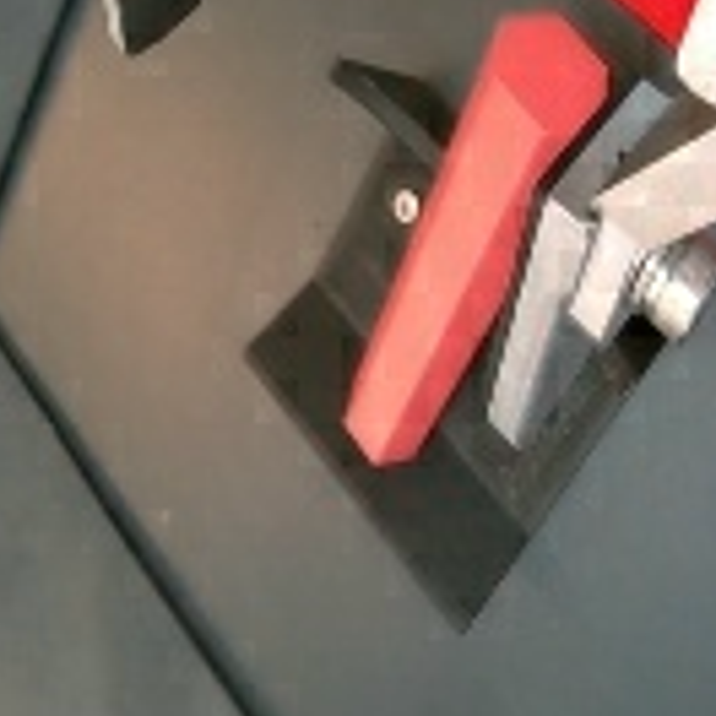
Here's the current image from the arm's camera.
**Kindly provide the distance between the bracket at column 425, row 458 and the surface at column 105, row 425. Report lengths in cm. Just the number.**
18.2

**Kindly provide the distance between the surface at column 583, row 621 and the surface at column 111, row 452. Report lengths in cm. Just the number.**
23.8

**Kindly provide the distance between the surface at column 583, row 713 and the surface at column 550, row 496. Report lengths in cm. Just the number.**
6.7

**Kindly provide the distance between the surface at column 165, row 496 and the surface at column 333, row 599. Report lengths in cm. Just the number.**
9.7

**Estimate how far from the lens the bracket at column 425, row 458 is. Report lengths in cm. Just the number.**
34.0

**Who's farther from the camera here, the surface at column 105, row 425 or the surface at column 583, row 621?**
surface at column 105, row 425

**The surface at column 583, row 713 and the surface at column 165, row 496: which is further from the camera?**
surface at column 165, row 496

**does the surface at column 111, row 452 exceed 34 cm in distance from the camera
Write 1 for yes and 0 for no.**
1

